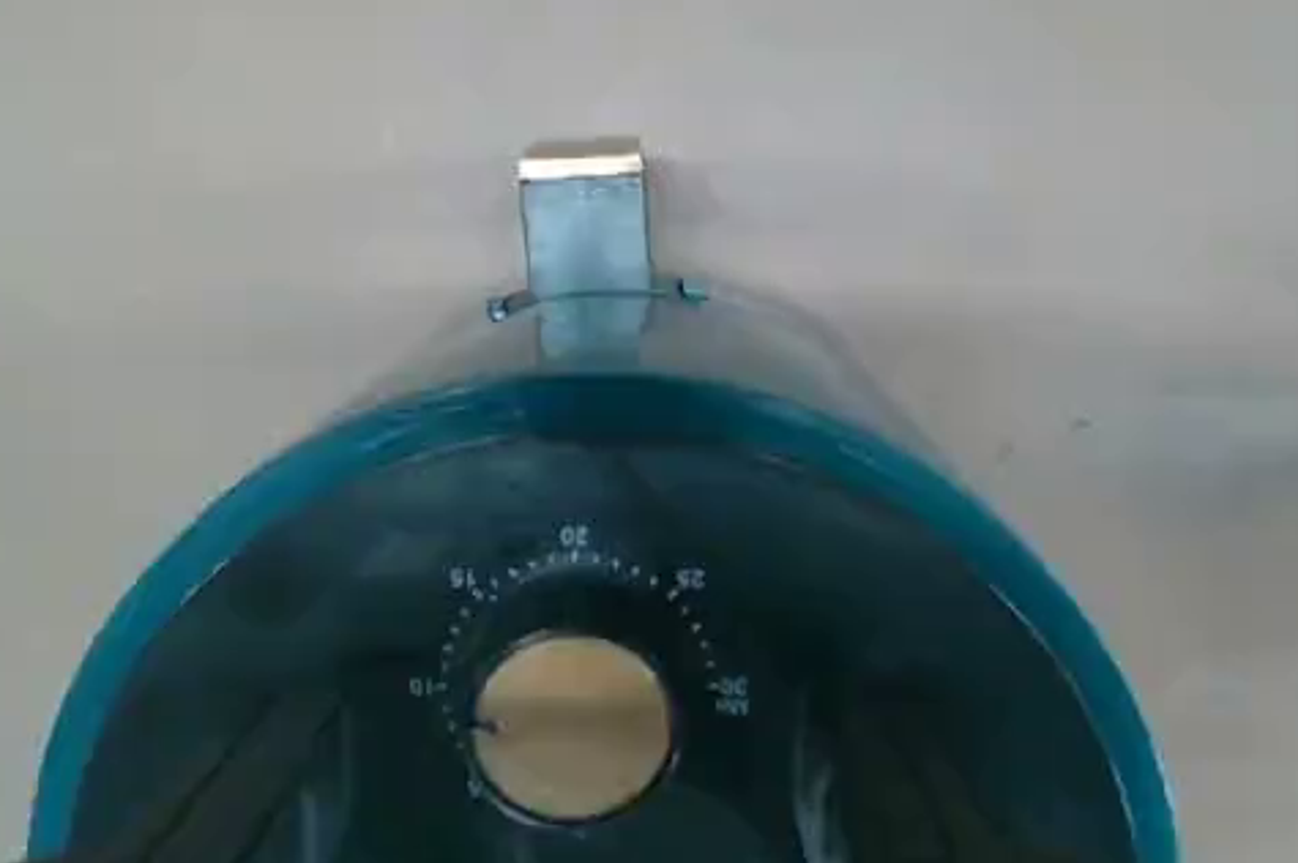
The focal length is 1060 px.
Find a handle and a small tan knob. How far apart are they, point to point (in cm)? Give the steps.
Handle: pixel (583, 225), depth: about 29.5 cm
Small tan knob: pixel (564, 727), depth: about 16.0 cm
Offset across the image: about 9.6 cm
Depth offset = 29.5 - 16.0 = 13.5 cm
Straight-line distance = sqrt(offset across the image^2 + depth offset^2) = sqrt(9.6^2 + 13.5^2) = 16.6 cm
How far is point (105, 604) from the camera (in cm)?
45.7
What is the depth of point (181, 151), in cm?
42.9
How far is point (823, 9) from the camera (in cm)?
41.5
